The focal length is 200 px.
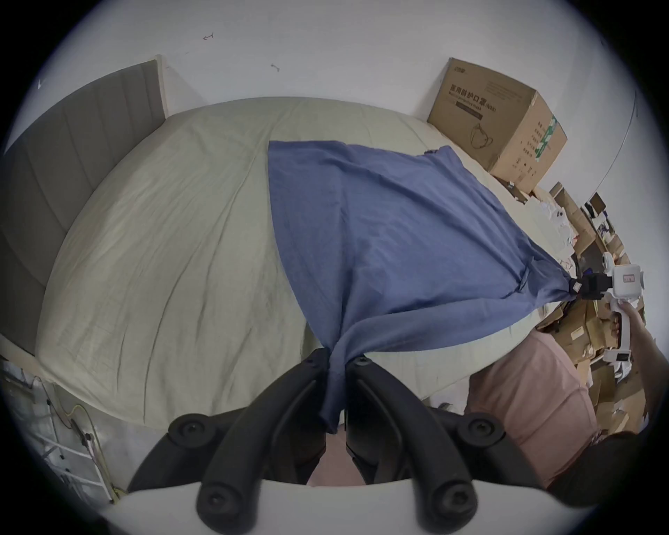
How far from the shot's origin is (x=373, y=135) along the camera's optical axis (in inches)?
20.29

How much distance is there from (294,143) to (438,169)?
37.3 centimetres

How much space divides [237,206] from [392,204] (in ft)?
0.816

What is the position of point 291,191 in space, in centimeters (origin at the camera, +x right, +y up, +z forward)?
(-6.9, 12.3, 29.5)

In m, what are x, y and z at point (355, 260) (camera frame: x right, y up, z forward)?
(0.026, 0.010, 0.241)

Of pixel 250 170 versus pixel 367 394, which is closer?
pixel 367 394

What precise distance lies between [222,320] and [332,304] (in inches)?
4.60

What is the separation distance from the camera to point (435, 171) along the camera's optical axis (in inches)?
17.07

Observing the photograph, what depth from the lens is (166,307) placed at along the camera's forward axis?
0.553ft

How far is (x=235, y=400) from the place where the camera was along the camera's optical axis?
14.0 cm

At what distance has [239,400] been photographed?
0.141 metres

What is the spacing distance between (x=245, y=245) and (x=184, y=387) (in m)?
0.178

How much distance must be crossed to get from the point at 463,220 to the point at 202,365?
469mm

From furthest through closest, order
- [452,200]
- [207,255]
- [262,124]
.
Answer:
[262,124]
[452,200]
[207,255]

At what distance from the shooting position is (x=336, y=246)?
246 mm

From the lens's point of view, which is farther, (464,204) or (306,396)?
(464,204)

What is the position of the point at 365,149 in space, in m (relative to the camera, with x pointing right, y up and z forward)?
(0.072, 0.281, 0.412)

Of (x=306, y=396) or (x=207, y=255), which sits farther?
(x=207, y=255)

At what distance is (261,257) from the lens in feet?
0.740

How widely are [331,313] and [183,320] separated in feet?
0.529

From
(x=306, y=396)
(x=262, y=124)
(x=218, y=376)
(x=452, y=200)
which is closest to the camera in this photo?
(x=306, y=396)

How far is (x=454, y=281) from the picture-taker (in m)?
0.254

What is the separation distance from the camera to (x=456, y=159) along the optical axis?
1.638 feet
